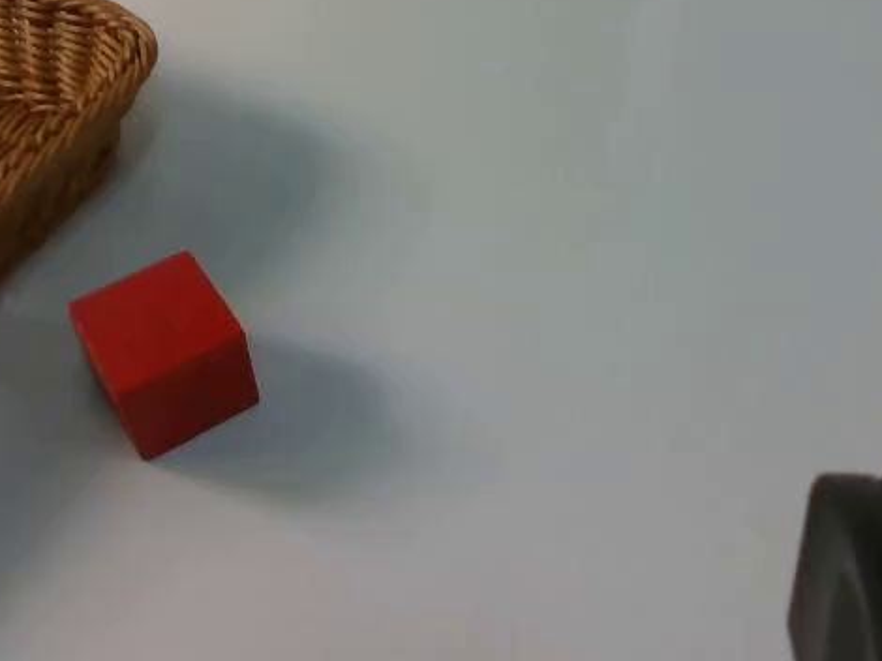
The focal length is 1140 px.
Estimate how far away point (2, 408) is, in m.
0.459
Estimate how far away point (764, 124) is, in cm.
56.1
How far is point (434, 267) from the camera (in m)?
0.504
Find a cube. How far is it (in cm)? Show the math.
Location: (164, 353)
Endpoints: (129, 275), (207, 431)
Apparent size = √((207 - 129)² + (431 - 275)²) = 174 px
True size ≈ 6.8 cm
Depth = focal length · true size / apparent size = 1140 · 6.8 / 174 = 44.6 cm
